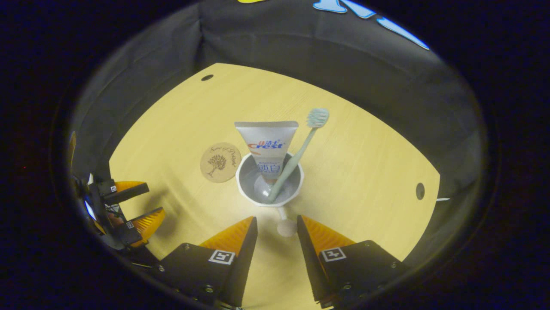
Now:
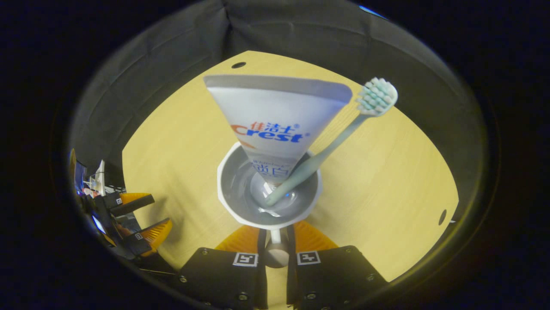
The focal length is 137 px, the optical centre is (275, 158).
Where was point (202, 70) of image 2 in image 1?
[177, 82]
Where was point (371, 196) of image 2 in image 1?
[317, 166]
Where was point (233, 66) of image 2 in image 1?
[202, 78]
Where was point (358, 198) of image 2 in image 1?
[305, 168]
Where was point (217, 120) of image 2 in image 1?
[191, 124]
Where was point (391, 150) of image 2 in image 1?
[335, 130]
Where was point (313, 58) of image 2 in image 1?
[269, 65]
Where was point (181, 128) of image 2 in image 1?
[163, 134]
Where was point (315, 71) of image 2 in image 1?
[269, 76]
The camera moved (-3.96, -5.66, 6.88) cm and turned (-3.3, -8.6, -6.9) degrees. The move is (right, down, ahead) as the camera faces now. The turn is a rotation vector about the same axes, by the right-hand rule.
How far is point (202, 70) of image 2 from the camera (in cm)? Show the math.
Same point in image 1: (177, 82)
Lens distortion: too large to triangulate
Depth by eye ~ 63.1 cm
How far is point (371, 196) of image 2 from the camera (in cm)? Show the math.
Same point in image 1: (317, 166)
Lens distortion: too large to triangulate
Depth by eye ~ 18.6 cm
